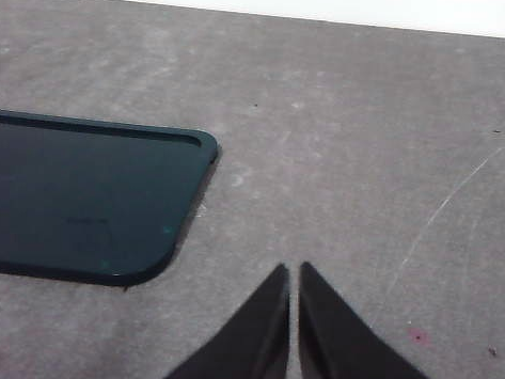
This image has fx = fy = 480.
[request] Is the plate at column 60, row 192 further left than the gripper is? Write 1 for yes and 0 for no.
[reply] 1
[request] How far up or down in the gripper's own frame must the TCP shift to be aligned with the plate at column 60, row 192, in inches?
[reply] down by 2.5 inches
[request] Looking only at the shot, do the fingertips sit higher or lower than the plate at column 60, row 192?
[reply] lower
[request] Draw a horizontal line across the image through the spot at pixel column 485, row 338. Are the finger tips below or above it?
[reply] above
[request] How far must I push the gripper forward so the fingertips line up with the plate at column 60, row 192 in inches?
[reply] 7.6 inches
